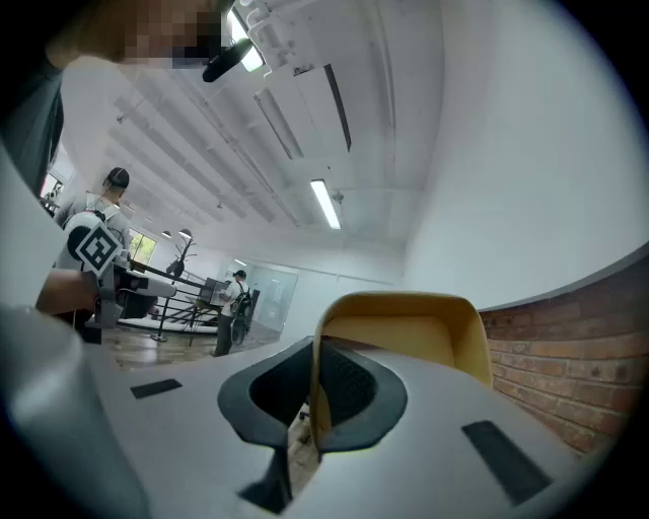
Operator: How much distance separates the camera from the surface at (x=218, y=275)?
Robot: Maybe 464.0 centimetres.
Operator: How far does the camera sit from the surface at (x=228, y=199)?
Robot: It's 395.6 centimetres away.
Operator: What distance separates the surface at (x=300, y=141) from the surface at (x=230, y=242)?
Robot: approx 493.1 centimetres
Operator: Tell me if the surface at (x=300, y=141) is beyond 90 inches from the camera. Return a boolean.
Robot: false
